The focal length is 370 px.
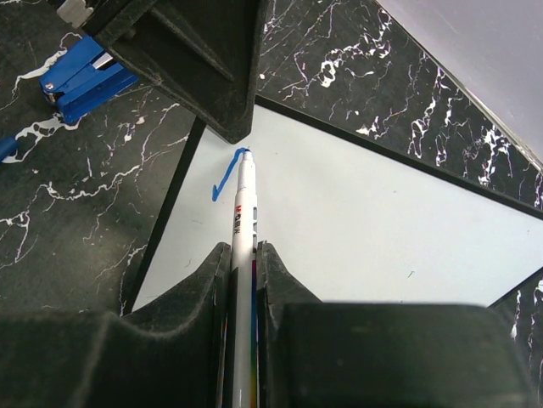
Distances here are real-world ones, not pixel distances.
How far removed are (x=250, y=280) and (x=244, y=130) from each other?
8.1cm

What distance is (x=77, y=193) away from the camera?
0.31 m

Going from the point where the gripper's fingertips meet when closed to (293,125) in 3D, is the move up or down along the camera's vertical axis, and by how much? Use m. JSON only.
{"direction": "up", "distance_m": 0.060}

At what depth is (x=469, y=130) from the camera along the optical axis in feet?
1.91

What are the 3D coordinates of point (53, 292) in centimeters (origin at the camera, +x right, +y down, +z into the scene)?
(-17.2, 7.0, 28.3)

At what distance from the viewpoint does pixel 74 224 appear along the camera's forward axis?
0.30 metres

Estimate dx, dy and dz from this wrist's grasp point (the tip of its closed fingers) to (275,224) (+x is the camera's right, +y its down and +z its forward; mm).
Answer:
(14, -6, 87)

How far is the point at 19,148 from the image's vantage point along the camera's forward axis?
0.30 metres

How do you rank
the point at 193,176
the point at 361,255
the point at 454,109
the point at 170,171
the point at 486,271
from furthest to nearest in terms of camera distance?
the point at 454,109, the point at 170,171, the point at 486,271, the point at 361,255, the point at 193,176

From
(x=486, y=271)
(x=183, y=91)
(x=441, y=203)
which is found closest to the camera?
(x=183, y=91)

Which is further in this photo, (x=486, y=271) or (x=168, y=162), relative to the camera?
(x=168, y=162)

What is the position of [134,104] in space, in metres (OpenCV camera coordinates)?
(-0.131, -0.095, 0.349)

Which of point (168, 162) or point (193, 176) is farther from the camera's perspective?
point (168, 162)

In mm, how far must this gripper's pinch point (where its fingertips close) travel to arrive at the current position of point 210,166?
72

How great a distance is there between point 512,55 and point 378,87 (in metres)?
0.23

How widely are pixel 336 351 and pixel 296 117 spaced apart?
0.550ft

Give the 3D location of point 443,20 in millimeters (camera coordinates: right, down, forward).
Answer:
(260, -277, 562)

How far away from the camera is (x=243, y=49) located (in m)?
0.15

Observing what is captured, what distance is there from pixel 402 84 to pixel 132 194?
411mm

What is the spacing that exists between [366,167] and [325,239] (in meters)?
0.06

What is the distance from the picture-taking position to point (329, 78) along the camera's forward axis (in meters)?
0.47

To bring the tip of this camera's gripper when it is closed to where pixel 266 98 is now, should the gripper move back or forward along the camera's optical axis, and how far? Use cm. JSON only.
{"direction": "forward", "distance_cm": 3.1}

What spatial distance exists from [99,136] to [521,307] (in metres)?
0.60

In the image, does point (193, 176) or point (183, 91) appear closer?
point (183, 91)

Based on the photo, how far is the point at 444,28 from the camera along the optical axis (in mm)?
569

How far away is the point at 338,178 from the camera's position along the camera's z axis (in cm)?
21.8

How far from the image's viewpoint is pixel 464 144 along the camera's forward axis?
0.57 metres
